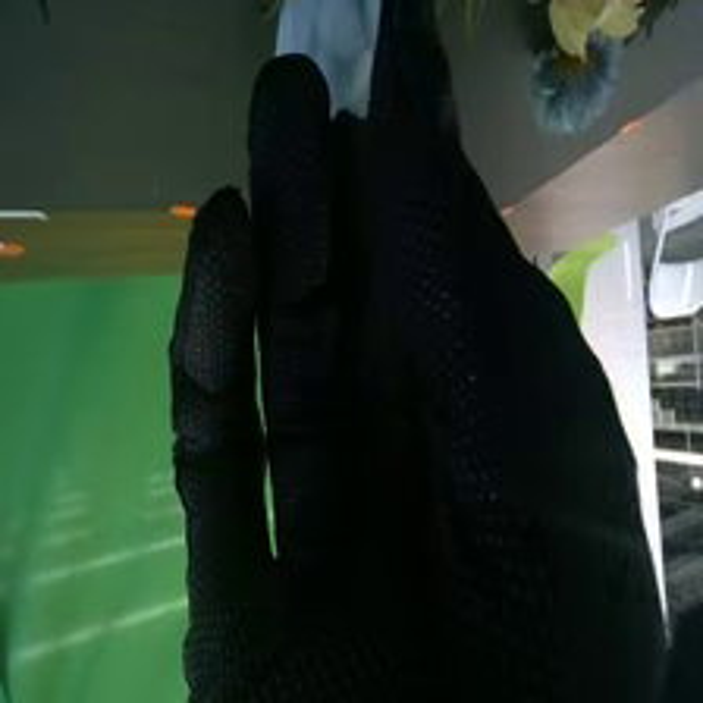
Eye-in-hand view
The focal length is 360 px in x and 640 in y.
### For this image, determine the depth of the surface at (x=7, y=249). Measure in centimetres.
26.4 cm

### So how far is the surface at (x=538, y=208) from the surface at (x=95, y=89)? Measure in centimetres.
37.6 cm

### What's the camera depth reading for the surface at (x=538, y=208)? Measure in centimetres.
37.1 cm

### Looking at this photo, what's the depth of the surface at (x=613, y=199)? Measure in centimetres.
38.3 cm

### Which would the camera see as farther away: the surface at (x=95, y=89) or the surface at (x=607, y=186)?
The surface at (x=607, y=186)

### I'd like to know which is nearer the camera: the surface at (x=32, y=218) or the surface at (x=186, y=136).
The surface at (x=186, y=136)

